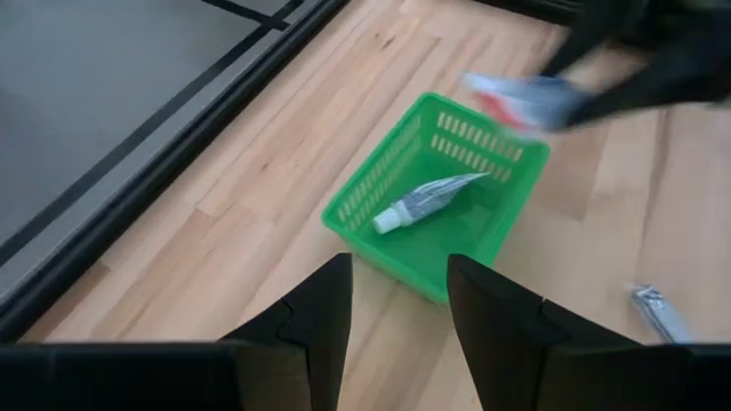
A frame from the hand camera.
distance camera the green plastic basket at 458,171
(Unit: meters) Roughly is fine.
0.34
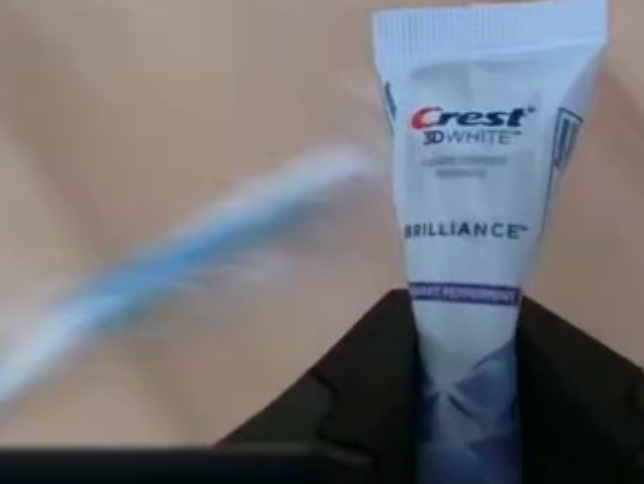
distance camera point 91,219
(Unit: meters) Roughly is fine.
0.18
